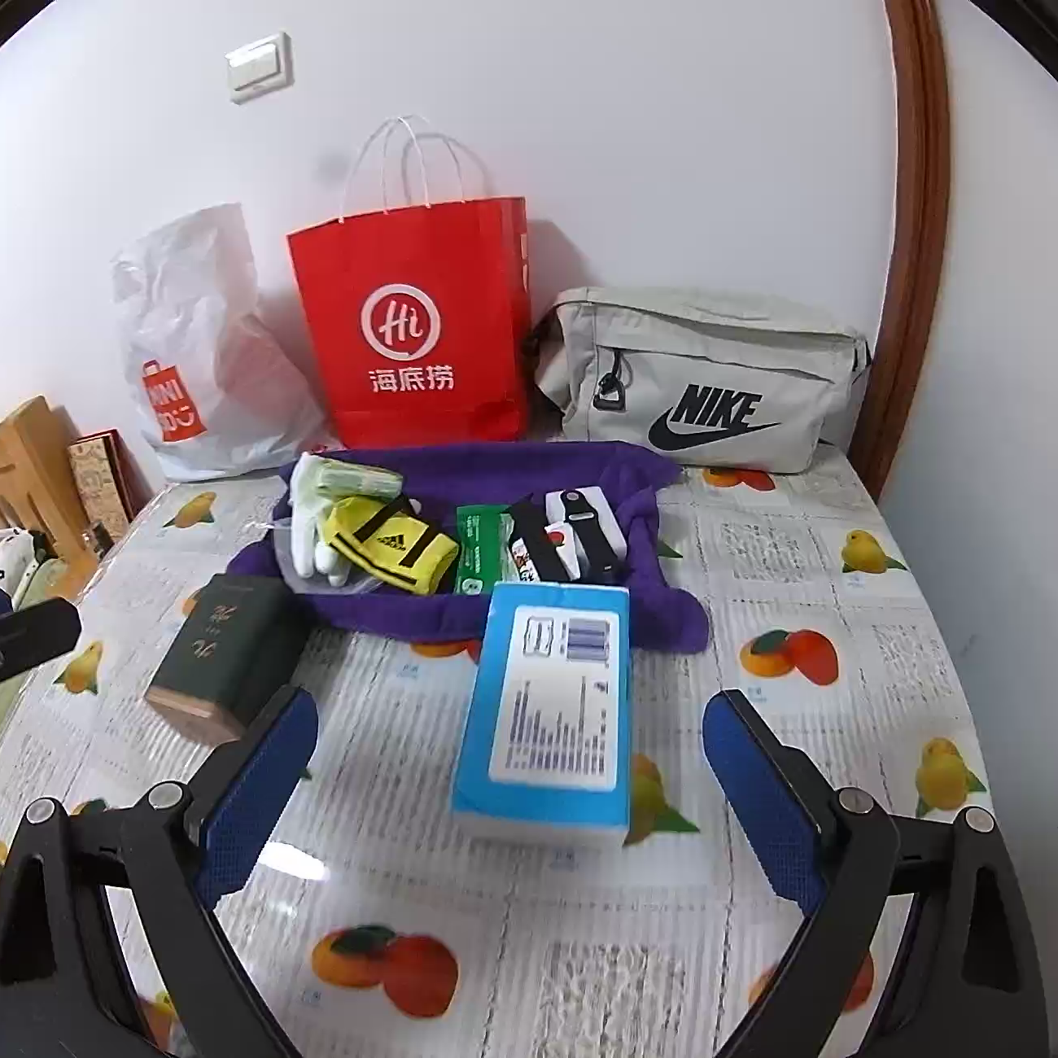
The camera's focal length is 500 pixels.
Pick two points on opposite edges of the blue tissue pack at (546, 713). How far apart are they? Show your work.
Physical size ≈ 8.7 cm
Endpoints: (469, 709), (630, 718)
Apparent size = √((630 − 469)² + (718 − 709)²) = 161 px
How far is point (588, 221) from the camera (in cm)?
47.9
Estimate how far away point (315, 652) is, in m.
0.368
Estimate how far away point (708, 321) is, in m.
0.431
